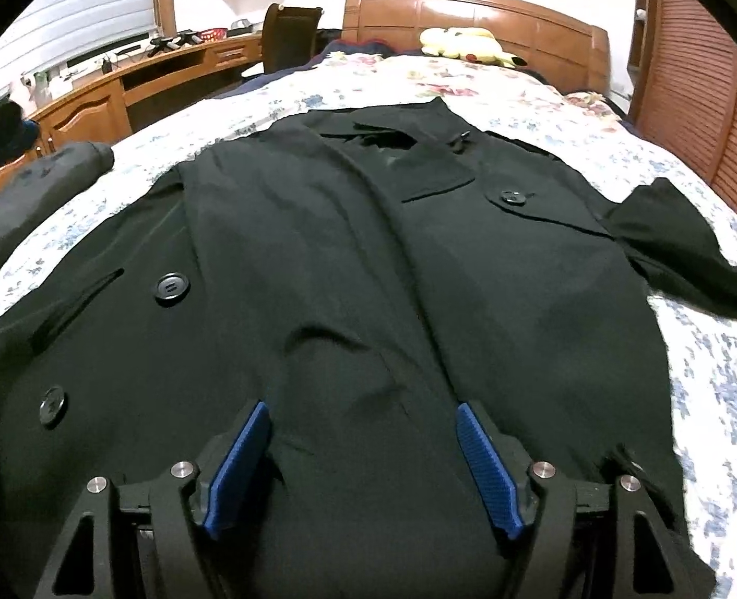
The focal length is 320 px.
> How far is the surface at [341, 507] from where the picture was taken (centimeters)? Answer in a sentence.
The surface at [341, 507] sits 9.6 cm from the camera.
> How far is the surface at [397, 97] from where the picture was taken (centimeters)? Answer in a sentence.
The surface at [397, 97] sits 56.9 cm from the camera.
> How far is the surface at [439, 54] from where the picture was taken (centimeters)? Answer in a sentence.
The surface at [439, 54] sits 116.5 cm from the camera.
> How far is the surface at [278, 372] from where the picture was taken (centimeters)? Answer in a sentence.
The surface at [278, 372] sits 14.0 cm from the camera.
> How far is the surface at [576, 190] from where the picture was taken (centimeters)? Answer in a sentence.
The surface at [576, 190] sits 26.4 cm from the camera.
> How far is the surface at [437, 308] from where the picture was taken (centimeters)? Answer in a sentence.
The surface at [437, 308] sits 16.2 cm from the camera.
